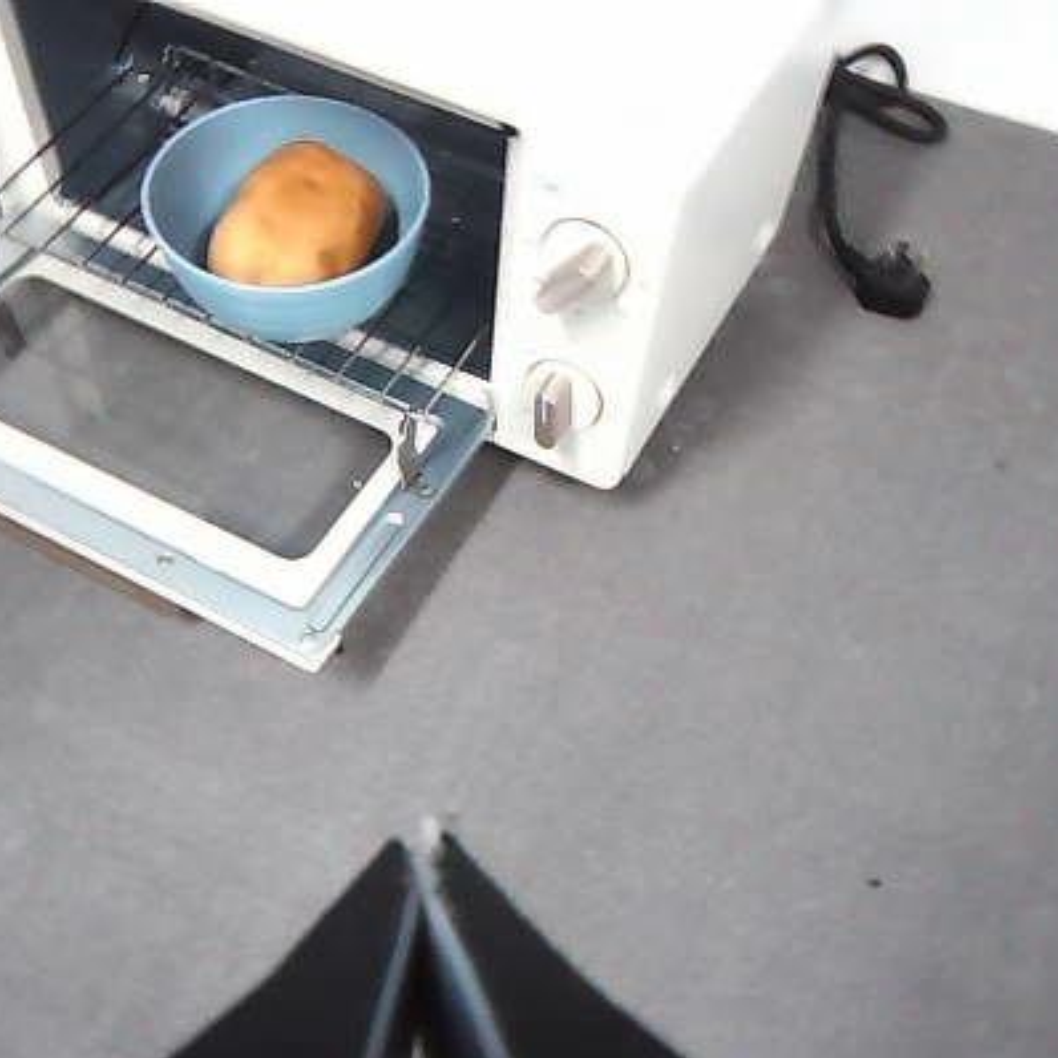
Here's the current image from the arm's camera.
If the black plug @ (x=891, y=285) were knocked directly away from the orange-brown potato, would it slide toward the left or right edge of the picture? Right
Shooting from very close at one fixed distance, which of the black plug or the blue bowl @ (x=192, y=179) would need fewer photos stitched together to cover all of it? The black plug
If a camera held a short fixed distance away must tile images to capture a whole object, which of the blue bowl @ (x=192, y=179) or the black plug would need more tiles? The blue bowl
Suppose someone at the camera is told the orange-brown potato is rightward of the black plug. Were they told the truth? No
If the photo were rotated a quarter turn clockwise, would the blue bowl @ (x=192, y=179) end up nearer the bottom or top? Top
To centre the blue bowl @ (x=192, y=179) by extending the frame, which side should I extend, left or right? Left
